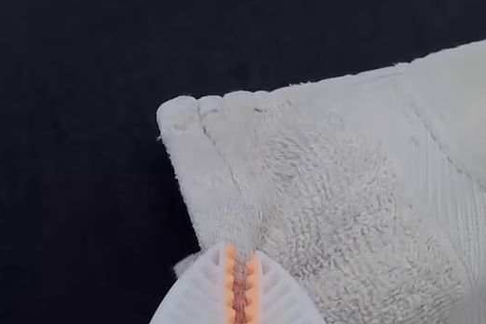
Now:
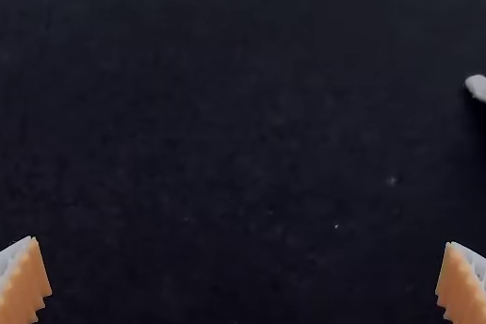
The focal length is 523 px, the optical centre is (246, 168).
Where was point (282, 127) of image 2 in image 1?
hidden
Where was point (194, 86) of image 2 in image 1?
[62, 100]
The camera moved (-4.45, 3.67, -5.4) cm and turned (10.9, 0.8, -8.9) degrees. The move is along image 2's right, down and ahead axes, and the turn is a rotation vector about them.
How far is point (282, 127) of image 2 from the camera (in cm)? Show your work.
Same point in image 1: hidden, so can't triangulate
Depth ≈ 22.8 cm
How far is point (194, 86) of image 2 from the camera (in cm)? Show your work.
Same point in image 1: (62, 100)
Lens distortion: too large to triangulate
Depth ≈ 23.5 cm
